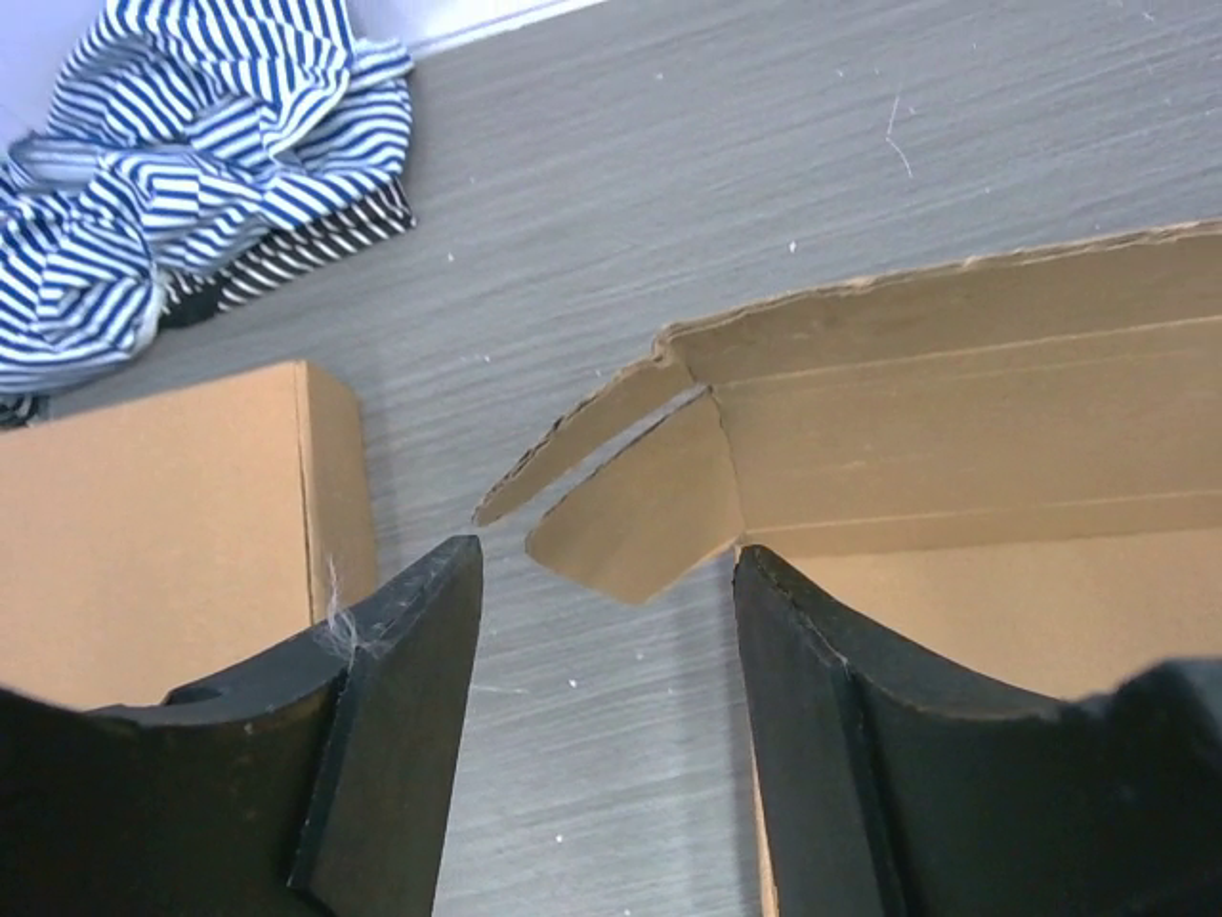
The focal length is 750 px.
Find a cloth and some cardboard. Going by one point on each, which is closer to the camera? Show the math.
Cloth: pixel (287, 253), depth ≈ 45.0 cm
Cardboard: pixel (176, 535), depth ≈ 36.2 cm
Depths: 36.2 < 45.0
Closer: cardboard
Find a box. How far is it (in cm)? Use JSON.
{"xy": [961, 507], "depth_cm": 32.0}
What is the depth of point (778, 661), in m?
0.110
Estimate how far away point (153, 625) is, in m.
0.352
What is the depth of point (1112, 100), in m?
0.418
